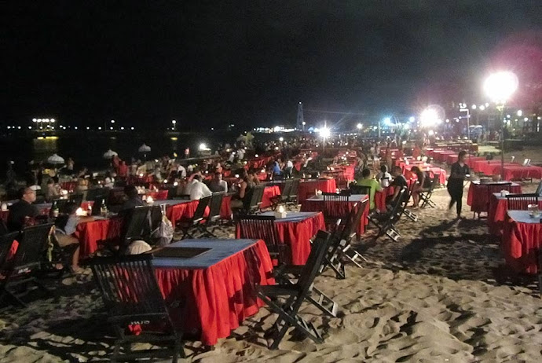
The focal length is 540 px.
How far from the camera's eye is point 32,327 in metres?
5.52

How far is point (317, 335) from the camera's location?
467 cm

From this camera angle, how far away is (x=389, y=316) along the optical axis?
5.25 metres

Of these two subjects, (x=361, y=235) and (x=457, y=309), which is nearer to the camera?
(x=457, y=309)

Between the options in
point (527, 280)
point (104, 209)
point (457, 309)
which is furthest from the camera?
point (104, 209)

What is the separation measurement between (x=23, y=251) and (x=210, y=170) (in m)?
13.1

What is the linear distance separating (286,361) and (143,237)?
4807 millimetres

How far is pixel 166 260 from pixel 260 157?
84.2 ft

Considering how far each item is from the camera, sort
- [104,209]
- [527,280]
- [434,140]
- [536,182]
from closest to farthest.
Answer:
1. [527,280]
2. [104,209]
3. [536,182]
4. [434,140]

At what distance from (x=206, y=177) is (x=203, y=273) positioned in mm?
11683

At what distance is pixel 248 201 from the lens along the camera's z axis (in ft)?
36.6

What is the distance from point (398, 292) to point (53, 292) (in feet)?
13.9

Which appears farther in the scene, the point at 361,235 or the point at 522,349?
the point at 361,235

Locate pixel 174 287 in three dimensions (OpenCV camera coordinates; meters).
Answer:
(-0.81, 0.90, 4.55)

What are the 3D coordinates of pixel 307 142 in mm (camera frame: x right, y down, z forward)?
(3731, -3972, 55156)

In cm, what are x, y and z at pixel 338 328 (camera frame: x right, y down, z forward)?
(62, 135, 496)

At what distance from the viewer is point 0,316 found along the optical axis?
5.98 meters

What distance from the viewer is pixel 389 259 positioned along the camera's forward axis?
802 centimetres

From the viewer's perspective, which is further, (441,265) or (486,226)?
(486,226)

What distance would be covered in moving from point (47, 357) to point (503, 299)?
453 cm

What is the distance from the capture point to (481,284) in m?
6.38

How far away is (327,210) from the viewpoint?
937cm

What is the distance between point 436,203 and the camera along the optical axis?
45.4ft
